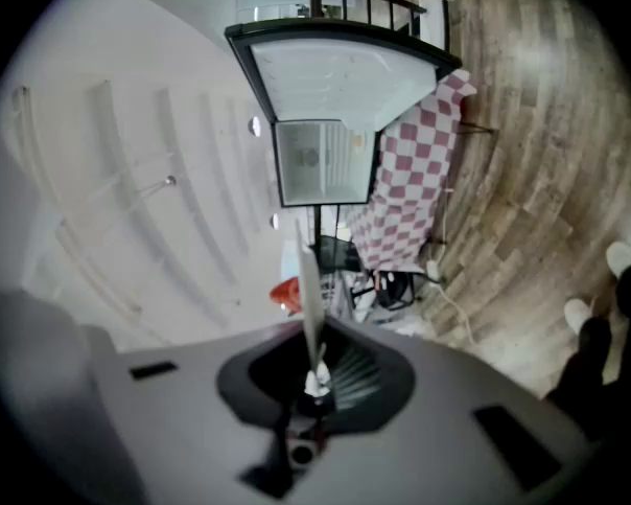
which one closer to camera, point column 328, row 247 or point column 440, row 178?
Answer: point column 440, row 178
What's farther from the viewpoint: point column 425, row 284 or point column 343, row 136?
Answer: point column 425, row 284
How much distance lies between point column 343, row 136 and point column 440, row 295, point to point? Use meters.
Answer: 1.437 m
Given point column 364, row 237 and point column 440, row 295, return the one closer to the camera.
Answer: point column 364, row 237
